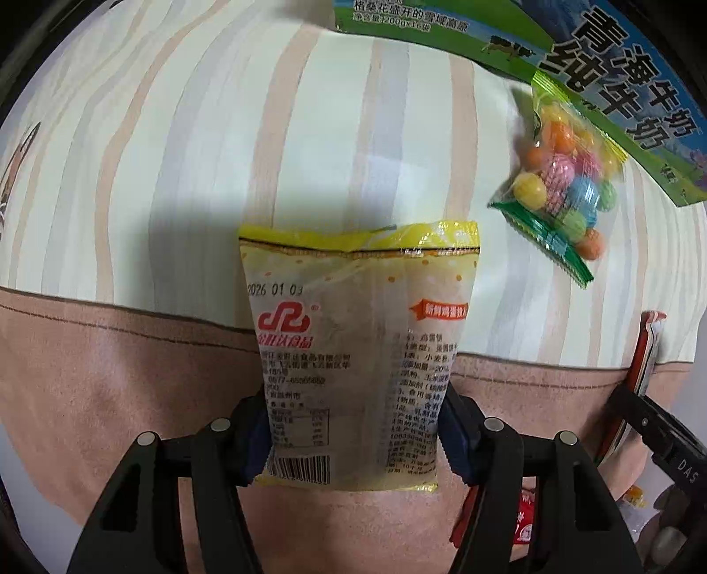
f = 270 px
Q1. Is the spot at (477, 149) nearer the camera than the spot at (460, 296) is? (Y/N)
A1. N

Q2. How much distance separates the camera from the spot at (156, 251)?
A2. 9.3 centimeters

Q3. Estimate how far from the lens the spot at (152, 254) is.
A3. 9.3 centimeters

Q4. Is the spot at (312, 167) more distant from the camera than 5 centimeters? (Y/N)
A4. Y

